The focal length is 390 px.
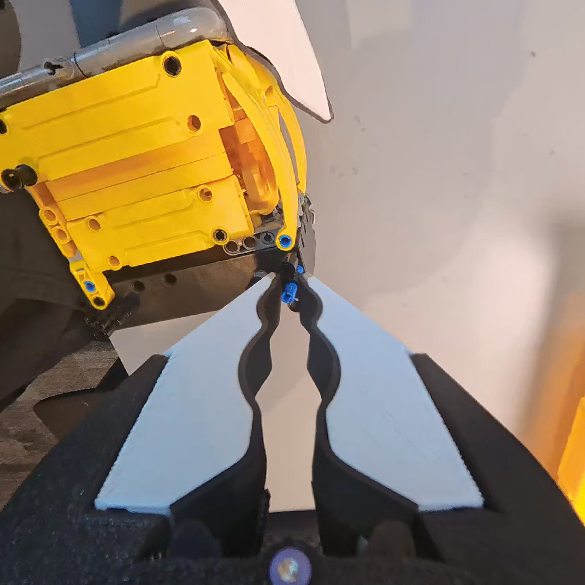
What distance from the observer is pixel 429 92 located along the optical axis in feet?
0.696

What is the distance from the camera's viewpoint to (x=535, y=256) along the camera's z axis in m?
0.244

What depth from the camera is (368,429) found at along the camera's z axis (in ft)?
0.245

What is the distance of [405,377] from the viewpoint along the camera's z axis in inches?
3.44

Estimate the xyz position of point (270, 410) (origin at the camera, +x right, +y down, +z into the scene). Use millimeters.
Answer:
(-20, 106, 340)

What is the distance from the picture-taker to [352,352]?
9.6 cm

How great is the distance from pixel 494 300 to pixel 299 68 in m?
0.194

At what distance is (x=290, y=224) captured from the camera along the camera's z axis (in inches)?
5.93

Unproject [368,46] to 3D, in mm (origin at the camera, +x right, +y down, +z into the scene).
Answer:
(39, -123, 207)

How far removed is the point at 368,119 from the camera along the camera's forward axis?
0.222m

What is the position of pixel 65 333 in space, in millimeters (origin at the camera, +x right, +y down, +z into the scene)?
(-201, 38, 346)

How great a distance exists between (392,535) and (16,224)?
31.8 centimetres

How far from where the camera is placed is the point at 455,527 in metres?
0.058

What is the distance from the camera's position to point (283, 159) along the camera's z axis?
14.4 centimetres
